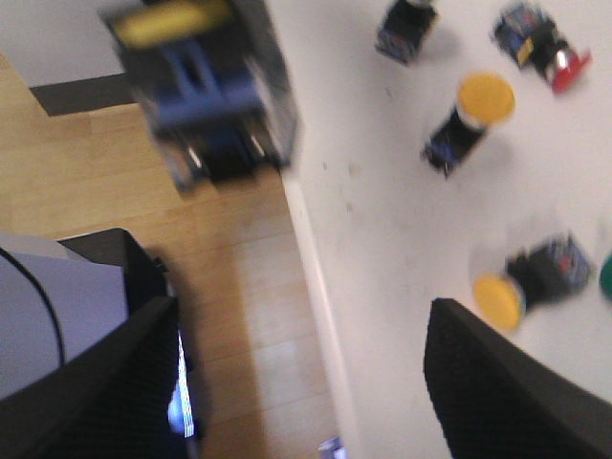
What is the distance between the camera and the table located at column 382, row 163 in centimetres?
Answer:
37.9
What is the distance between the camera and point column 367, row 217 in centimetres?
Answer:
36.2
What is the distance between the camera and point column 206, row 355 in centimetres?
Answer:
100.7
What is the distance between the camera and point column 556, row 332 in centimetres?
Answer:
34.5
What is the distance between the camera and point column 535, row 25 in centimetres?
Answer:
40.2
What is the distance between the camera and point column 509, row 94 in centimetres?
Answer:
32.6
